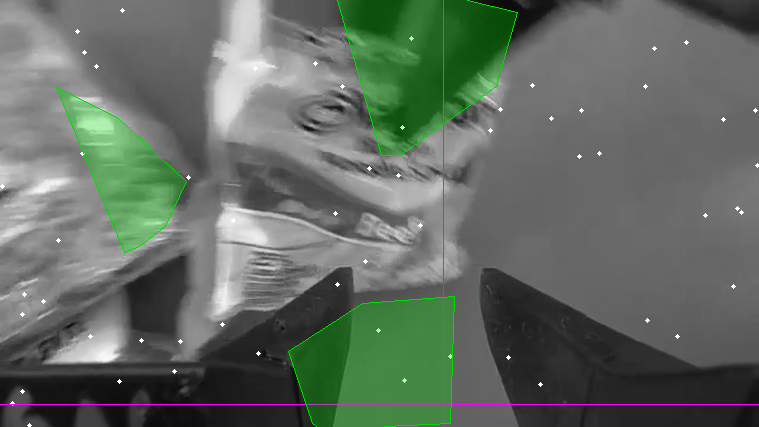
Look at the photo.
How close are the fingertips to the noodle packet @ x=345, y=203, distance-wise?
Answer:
roughly 4.3 cm
